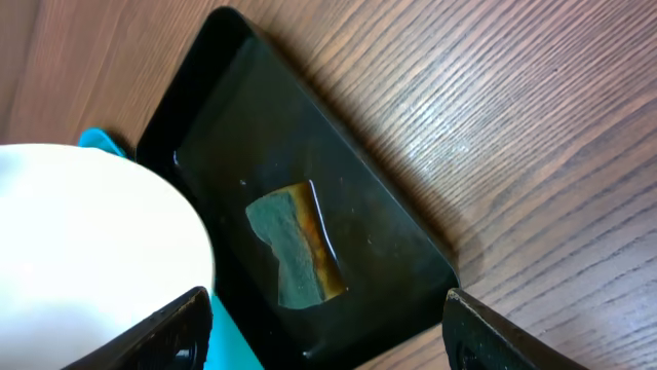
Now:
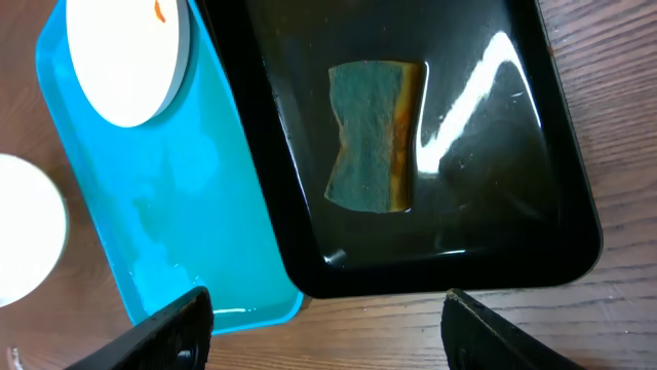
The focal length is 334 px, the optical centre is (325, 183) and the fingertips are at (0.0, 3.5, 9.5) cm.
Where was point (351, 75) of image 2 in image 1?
[260, 209]
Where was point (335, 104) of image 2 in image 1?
[259, 233]
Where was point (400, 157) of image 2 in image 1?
[320, 253]
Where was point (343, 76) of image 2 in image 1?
[255, 211]
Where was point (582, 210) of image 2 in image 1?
[448, 253]
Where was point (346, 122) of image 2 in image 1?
[272, 242]
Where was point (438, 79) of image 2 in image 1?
[321, 187]
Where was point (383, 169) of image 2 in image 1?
[309, 267]
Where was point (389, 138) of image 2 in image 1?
[304, 243]
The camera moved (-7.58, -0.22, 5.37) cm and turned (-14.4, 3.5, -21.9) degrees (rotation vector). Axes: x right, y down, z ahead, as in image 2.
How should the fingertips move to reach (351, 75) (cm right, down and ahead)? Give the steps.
In image 1: (260, 209)
Lens distortion: small
Corrected for the turn = (260, 209) rotated by (14.4, -3.5, 21.9) degrees = (248, 95)
Parallax in x = 248 - 351 = -103 px
Pixels from centre = 248 - 325 = -77 px
Depth = (focal length * move right - pixels from centre * move ahead) / parallax = (334 * (-7.58) - (-77) * 5.37) / (-103) = (-2531.72 - (-413.49)) / (-103) = -2118.23 / (-103) = 20.6 cm
Right of the camera = (x - centre x) * depth / focal length = (351 - 325) * 20.6 / 334 = 1.6 cm
Down from the camera = (y - centre y) * depth / focal length = (75 - 183) * 20.6 / 334 = -6.7 cm
Offset = (right, down, depth) - fingertips = (1.6, -6.7, 20.6) - (0.0, 3.5, 9.5) = (1.6, -10.2, 11.1) cm
Between the fingers? no
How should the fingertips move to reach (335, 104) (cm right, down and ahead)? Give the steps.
In image 1: (259, 233)
Lens distortion: small
Corrected for the turn = (259, 233) rotated by (14.4, -3.5, 21.9) degrees = (239, 118)
Parallax in x = 239 - 335 = -96 px
Pixels from centre = 239 - 325 = -86 px
Depth = (focal length * move right - pixels from centre * move ahead) / parallax = (334 * (-7.58) - (-86) * 5.37) / (-96) = (-2531.72 - (-461.82)) / (-96) = -2069.9 / (-96) = 21.6 cm
Right of the camera = (x - centre x) * depth / focal length = (335 - 325) * 21.6 / 334 = 0.6 cm
Down from the camera = (y - centre y) * depth / focal length = (104 - 183) * 21.6 / 334 = -5.1 cm
Offset = (right, down, depth) - fingertips = (0.6, -5.1, 21.6) - (0.0, 3.5, 9.5) = (0.6, -8.6, 12.1) cm
Between the fingers? no
